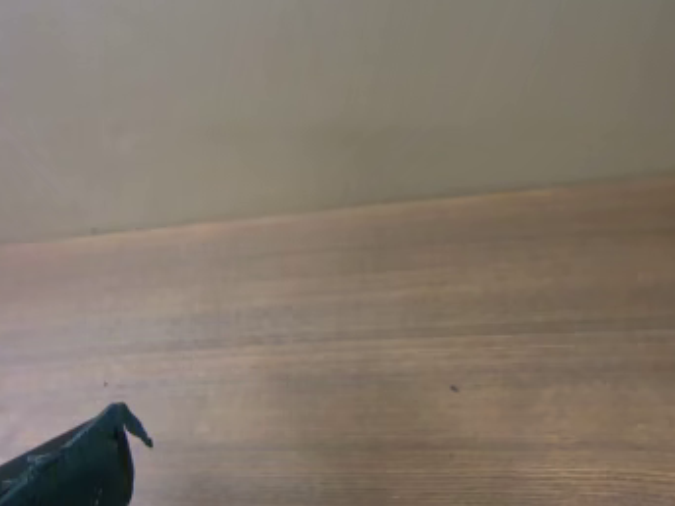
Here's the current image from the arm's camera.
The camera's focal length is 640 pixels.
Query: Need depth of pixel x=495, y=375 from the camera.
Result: Roughly 0.383 m from the viewpoint.
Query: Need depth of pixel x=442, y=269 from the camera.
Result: Roughly 0.512 m from the viewpoint.
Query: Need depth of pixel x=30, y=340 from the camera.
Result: Roughly 0.586 m from the viewpoint.
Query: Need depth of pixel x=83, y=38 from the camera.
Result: Roughly 0.669 m from the viewpoint.
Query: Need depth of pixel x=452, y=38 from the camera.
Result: Roughly 0.561 m from the viewpoint.
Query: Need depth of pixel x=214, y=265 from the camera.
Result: Roughly 0.630 m from the viewpoint.
